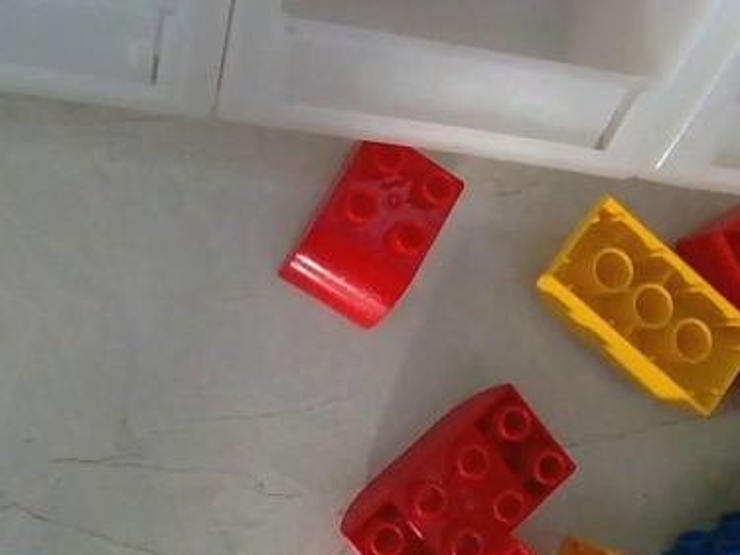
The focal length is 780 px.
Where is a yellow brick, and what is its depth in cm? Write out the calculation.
Pixel: (620, 291)
Edges: (568, 243), (729, 386)
Size in the image = sqrt((729 - 568)^2 + (386 - 243)^2) = 215 px
Physical size ≈ 6.3 cm
Depth = focal length * physical size / size in the image = 780 * 6.3 / 215 = 22.9 cm
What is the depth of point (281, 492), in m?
0.224
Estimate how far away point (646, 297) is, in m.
0.227
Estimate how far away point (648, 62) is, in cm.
20.0
